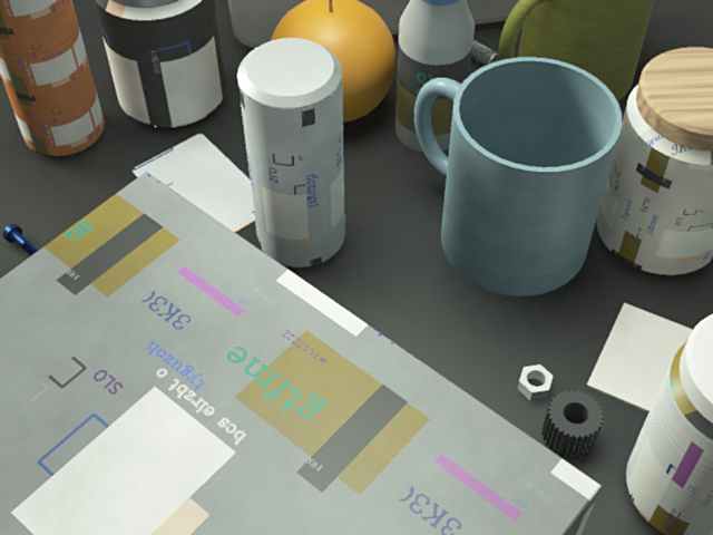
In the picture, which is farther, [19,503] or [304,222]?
[304,222]

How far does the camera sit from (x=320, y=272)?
596mm

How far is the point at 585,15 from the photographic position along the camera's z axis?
62.4 centimetres

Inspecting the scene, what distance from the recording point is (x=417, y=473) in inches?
17.79

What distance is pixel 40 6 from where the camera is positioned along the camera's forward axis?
0.566m

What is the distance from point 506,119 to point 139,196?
217mm

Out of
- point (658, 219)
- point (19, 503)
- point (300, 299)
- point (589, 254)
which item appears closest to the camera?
point (19, 503)

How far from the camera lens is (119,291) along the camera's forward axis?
517 mm

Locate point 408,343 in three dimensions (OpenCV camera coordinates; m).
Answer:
(0.029, 0.043, 0.564)

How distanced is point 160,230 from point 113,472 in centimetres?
14.4

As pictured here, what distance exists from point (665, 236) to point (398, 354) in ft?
0.586

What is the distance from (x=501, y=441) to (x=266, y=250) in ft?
0.655

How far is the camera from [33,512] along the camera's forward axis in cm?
44.1

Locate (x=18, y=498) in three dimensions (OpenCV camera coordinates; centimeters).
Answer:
(-15.0, 10.2, 44.5)

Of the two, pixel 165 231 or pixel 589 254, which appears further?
pixel 589 254

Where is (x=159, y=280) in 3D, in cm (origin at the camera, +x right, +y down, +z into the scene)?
(-10.2, 0.7, 52.1)

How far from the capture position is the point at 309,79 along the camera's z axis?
50.2 centimetres

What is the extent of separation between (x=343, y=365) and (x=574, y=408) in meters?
0.125

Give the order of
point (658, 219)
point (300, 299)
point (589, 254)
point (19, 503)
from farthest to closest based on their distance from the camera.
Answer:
point (589, 254) → point (658, 219) → point (300, 299) → point (19, 503)

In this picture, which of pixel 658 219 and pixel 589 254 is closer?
pixel 658 219

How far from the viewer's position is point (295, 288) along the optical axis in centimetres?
51.8

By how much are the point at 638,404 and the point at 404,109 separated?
0.772 feet

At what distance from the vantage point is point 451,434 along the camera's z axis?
1.523 ft
